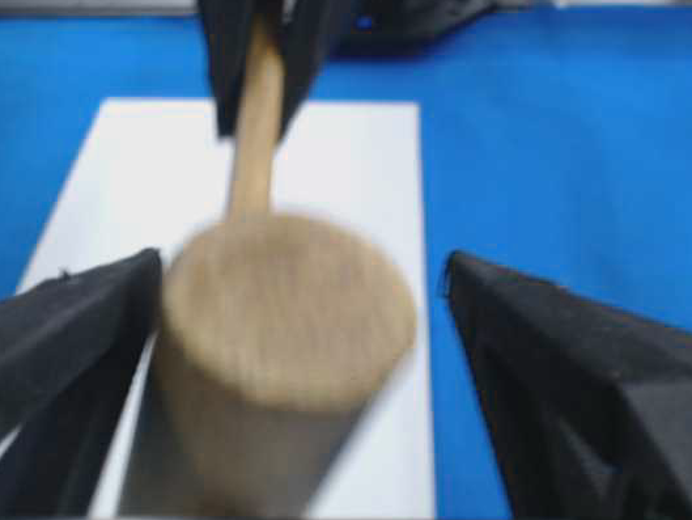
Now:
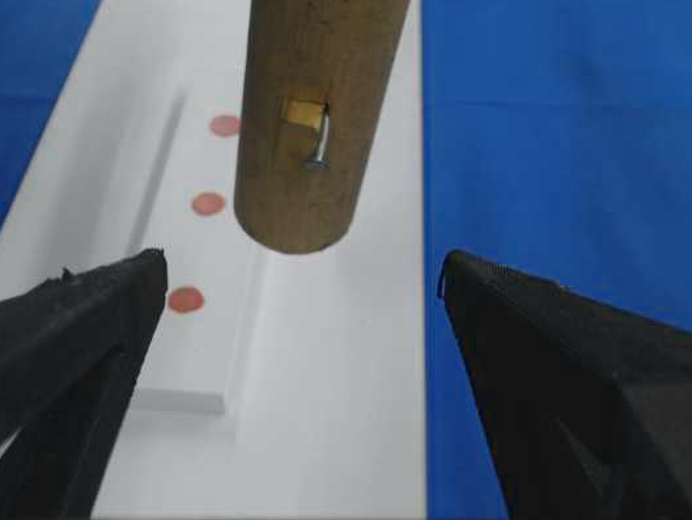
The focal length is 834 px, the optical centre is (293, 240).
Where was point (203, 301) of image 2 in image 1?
out of view
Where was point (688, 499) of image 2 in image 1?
on the gripper
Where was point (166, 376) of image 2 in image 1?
out of view
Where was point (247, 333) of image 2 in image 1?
out of view
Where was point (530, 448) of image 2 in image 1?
on the gripper
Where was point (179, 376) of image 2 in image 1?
out of view
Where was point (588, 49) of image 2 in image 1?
[614, 248]
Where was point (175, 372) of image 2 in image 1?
out of view
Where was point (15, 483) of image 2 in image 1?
on the gripper
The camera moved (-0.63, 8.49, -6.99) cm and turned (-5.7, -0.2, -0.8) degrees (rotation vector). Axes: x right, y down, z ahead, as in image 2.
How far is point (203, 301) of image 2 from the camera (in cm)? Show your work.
Match in image 1: out of view, so can't triangulate
Depth: about 39.3 cm
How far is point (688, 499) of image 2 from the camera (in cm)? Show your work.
Match in image 1: it moves with the camera, so can't triangulate
Depth: about 8.7 cm
